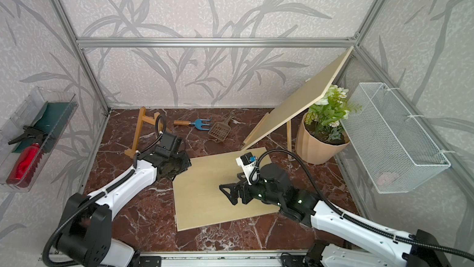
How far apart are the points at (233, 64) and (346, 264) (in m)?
0.85
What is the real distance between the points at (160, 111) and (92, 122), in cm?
34.6
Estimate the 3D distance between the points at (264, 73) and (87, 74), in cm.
85.0
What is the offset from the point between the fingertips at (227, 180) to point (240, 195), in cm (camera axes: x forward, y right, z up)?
-8.7, 3.1, -2.5
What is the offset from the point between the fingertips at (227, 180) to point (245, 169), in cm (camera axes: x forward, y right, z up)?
-8.0, 4.7, 5.4
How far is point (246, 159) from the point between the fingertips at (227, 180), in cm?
13.7
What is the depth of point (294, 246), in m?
0.80
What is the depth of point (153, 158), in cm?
62.5
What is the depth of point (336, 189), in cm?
93.9
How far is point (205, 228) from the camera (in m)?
0.84
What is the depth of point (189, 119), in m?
1.18
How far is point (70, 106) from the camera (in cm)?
74.5
